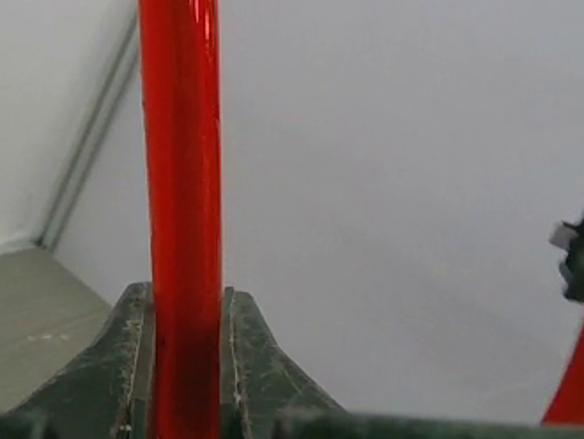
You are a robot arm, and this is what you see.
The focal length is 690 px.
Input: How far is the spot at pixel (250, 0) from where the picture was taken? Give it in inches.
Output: 33.2 inches
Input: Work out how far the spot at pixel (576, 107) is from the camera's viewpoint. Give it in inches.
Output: 29.0 inches
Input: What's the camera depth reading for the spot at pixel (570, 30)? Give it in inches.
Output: 28.8 inches
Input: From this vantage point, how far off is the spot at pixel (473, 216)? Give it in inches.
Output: 30.8 inches
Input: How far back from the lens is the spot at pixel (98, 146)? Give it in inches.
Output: 36.9 inches
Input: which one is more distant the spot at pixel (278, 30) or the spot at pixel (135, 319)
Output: the spot at pixel (278, 30)
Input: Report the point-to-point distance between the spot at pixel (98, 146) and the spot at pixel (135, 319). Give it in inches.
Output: 34.0 inches
